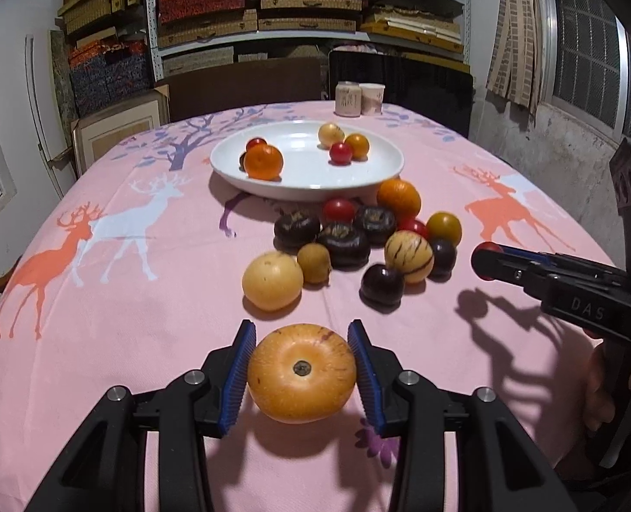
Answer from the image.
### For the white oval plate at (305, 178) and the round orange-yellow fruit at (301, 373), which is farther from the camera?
white oval plate

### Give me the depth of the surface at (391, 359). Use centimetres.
8.7

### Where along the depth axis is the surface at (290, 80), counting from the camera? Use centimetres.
121.3

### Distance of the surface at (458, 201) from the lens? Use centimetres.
31.4

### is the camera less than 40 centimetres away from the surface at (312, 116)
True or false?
false

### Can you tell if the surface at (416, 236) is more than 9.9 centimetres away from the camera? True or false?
true

